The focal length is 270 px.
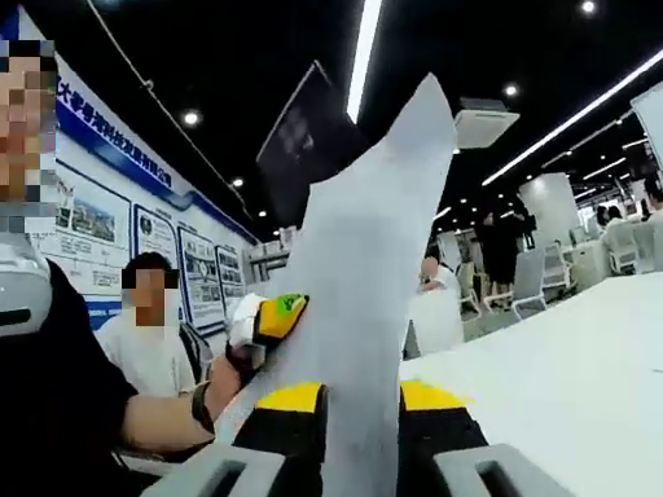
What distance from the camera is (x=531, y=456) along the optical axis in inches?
5.47

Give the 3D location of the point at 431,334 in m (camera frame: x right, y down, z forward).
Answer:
(0.771, 0.669, 1.943)

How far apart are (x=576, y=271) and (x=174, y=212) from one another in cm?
454.6

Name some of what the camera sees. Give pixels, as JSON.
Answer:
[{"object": "papers", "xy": [373, 298]}, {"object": "bench", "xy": [618, 388]}]

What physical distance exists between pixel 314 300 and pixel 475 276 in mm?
2749

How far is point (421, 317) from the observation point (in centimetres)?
198.0

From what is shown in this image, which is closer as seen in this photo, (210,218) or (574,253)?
(574,253)

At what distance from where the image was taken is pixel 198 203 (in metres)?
3.174

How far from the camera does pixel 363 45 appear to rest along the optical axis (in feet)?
5.152

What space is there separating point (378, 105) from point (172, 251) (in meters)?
2.735

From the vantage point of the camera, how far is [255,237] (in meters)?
5.626

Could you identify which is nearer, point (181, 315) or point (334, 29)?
point (334, 29)

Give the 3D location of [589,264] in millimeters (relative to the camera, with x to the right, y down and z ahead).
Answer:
(2935, 141, 2074)

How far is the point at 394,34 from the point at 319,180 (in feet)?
6.703

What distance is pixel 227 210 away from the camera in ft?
14.086

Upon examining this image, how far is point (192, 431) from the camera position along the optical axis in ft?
0.871

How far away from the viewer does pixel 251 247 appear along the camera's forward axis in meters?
5.490

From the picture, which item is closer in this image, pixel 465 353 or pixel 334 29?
pixel 465 353
